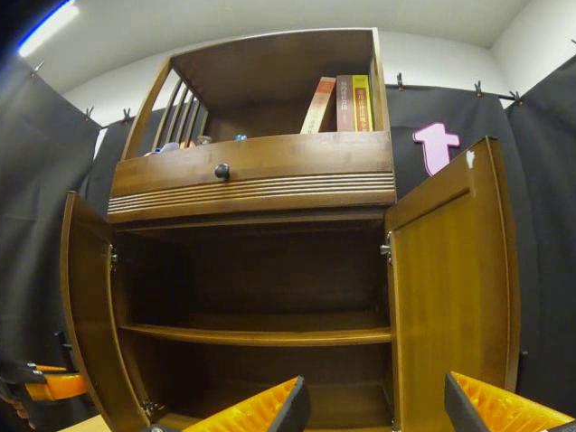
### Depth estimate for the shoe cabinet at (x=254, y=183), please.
504 millimeters

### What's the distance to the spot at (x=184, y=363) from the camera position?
750 millimeters

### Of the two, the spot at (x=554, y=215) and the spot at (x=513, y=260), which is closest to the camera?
the spot at (x=513, y=260)

